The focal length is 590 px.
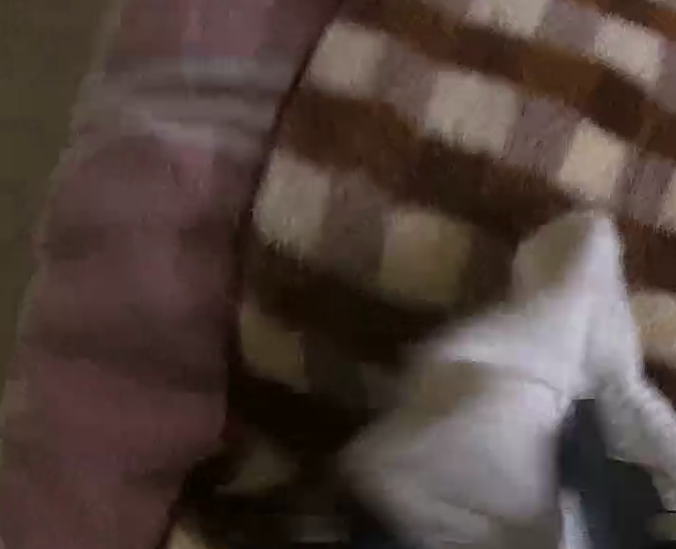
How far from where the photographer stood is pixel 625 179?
0.129m

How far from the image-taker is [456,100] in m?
0.130

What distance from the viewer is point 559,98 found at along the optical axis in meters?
0.131

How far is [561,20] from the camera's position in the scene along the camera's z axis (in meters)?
0.133

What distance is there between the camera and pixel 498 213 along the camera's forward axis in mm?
127

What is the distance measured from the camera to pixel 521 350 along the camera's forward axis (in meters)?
0.101

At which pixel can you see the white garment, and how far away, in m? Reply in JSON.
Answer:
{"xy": [516, 426], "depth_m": 0.092}

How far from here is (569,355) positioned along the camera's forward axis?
0.336 feet

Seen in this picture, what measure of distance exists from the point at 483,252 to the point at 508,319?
0.024 meters

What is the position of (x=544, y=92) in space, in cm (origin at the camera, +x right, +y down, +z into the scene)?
(4.9, -4.5, 13.1)

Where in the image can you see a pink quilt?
(220,91)

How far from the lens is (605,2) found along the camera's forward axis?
13.5 cm

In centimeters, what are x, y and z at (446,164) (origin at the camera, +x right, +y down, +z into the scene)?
(2.4, -2.5, 12.8)

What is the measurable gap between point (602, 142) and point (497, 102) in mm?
28

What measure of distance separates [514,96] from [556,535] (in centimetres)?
9.8
